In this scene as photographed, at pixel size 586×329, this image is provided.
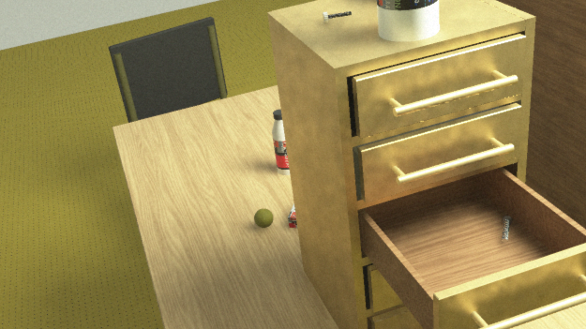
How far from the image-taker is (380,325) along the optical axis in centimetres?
102.0

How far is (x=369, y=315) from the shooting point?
3.349 ft

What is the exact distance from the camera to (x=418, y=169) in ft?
2.996

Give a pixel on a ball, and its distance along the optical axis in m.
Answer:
(263,217), 1.396 m

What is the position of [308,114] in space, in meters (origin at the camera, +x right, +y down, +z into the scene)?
(0.022, -0.070, 0.973)

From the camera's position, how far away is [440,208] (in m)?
1.043

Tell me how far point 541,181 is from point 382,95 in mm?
1114

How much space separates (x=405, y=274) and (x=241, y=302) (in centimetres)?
46.1

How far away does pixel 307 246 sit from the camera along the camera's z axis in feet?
3.946

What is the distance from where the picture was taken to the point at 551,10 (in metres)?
1.599

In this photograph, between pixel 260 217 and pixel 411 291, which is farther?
pixel 260 217

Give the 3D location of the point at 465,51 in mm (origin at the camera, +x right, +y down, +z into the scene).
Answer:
(211, -139, 858)

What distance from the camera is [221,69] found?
2.747 meters

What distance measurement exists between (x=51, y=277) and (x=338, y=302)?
196.5 cm

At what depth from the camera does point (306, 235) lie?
3.899ft

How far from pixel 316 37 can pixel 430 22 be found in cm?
15.0
